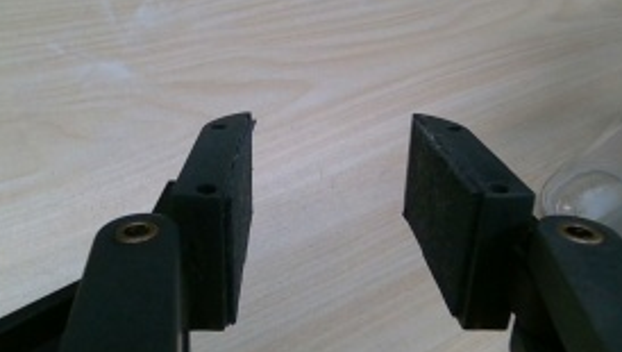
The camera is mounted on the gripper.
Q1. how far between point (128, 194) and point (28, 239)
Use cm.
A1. about 3.7 cm

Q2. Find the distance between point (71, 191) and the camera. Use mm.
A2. about 184 mm

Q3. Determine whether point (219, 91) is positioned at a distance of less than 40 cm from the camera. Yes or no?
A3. yes

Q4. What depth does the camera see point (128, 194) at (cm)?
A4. about 19.0 cm

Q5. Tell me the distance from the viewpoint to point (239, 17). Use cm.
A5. about 26.3 cm

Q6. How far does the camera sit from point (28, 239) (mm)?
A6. about 171 mm

